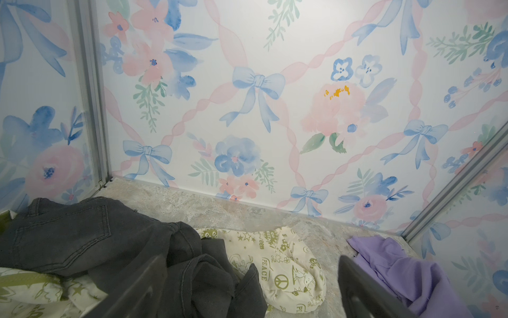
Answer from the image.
Q1. What lateral correction lines the TCP up with the dark grey garment @ 94,236, in centimetres? Return JSON. Positive means right.
A1. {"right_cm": -25.0}

